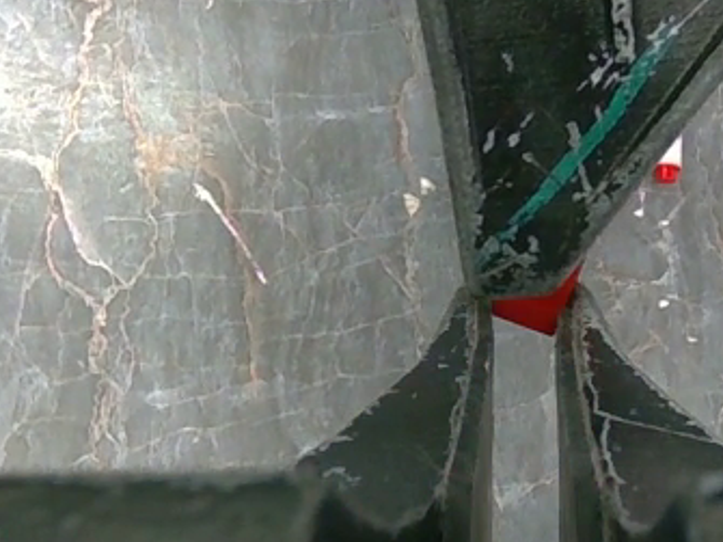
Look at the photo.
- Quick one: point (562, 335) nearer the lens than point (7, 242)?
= yes
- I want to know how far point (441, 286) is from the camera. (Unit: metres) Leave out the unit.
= 0.284
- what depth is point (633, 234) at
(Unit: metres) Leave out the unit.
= 0.301
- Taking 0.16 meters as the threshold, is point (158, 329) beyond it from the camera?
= yes
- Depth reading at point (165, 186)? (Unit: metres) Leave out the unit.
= 0.271
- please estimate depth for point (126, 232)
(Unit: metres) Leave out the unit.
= 0.267
